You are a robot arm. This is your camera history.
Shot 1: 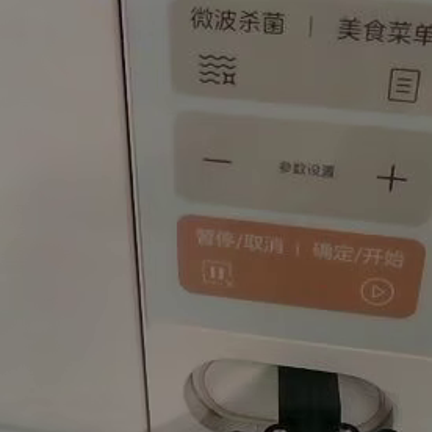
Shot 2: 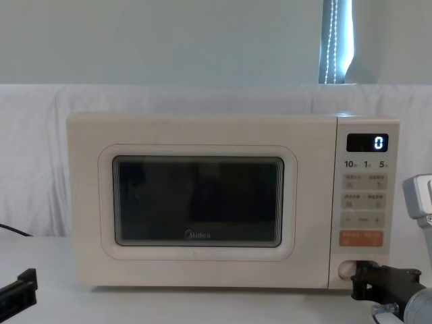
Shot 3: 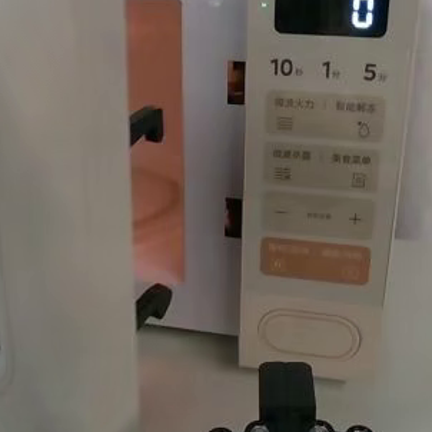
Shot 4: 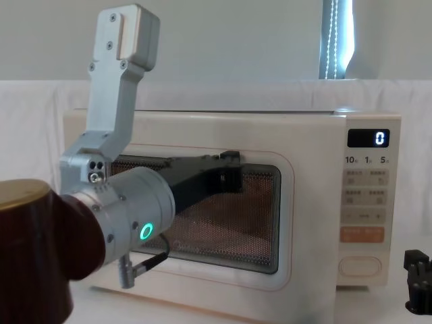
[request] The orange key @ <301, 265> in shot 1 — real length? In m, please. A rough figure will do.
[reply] Around 0.06 meters long.
